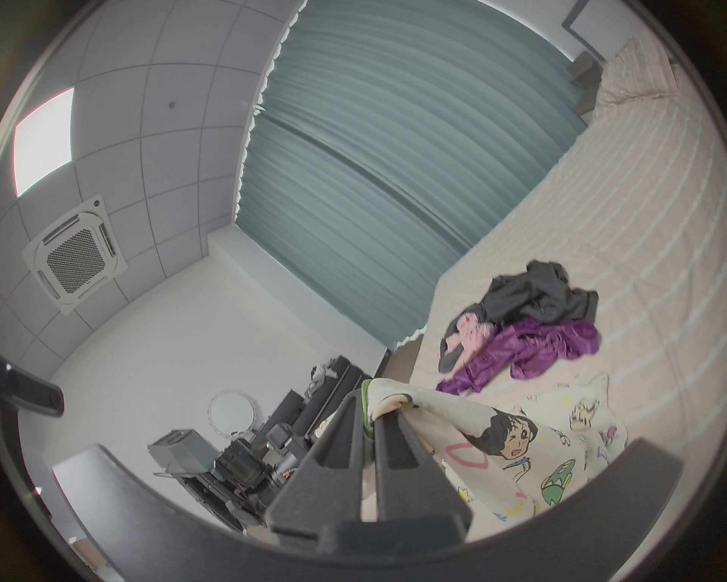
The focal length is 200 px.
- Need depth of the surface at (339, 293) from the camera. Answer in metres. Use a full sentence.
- In camera coordinates, the surface at (339, 293) has a depth of 2.33m.
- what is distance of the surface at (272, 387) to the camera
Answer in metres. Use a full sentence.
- The surface at (272, 387) is at a depth of 1.94m.
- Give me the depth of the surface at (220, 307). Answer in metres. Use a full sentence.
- The camera's distance to the surface at (220, 307) comes out to 2.14m.
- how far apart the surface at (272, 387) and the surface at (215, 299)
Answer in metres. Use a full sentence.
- The distance from the surface at (272, 387) to the surface at (215, 299) is 1.32m.
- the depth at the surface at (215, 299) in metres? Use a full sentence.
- The surface at (215, 299) appears at a camera distance of 2.16m.
